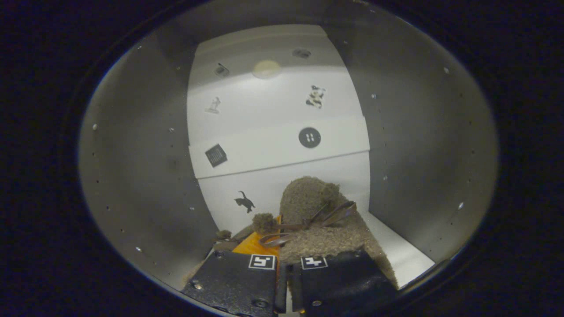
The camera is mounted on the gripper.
Please give distance of the spot at pixel x=313, y=114 from the spot at pixel x=180, y=116. In millimetres, please.
Best guess: 265 mm.
How far apart, point to point, are the spot at pixel x=167, y=170 and the spot at pixel x=326, y=144? In millimetres, please.
Looks like 281 mm.
How far off is the spot at pixel x=326, y=144 from whoever took this picture? In millimetres, please.
The depth is 243 mm.
Depth to the spot at pixel x=167, y=170, please. In millimetres, please.
About 171 mm from the camera.
Estimate the camera's range to the spot at pixel x=184, y=98. In millimetres, please.
It's 223 mm away.
